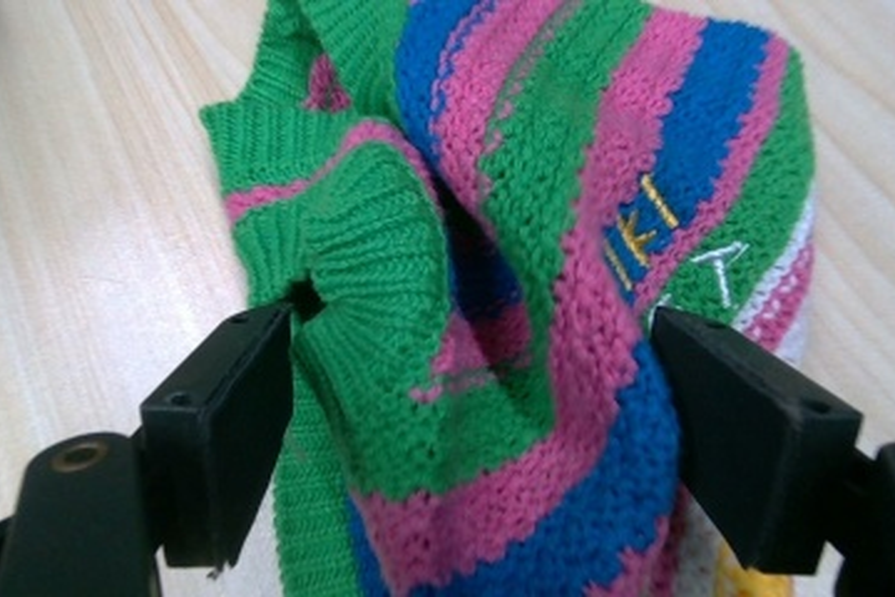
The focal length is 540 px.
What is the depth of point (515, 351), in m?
0.10
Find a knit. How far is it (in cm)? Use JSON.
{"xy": [515, 167], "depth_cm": 8.8}
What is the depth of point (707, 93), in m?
0.12
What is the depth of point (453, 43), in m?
0.10
